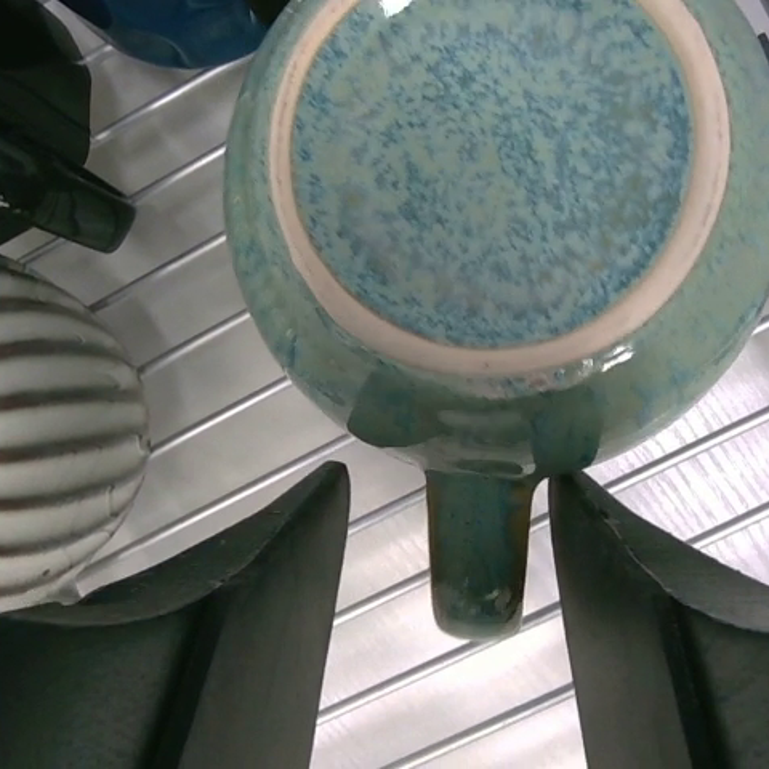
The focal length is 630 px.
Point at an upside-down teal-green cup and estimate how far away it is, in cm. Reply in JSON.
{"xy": [503, 177], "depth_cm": 8.8}
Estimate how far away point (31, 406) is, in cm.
13.4
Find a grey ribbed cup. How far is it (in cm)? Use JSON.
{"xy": [31, 449], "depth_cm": 13.3}
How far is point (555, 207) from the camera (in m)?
0.09
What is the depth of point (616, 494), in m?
0.21
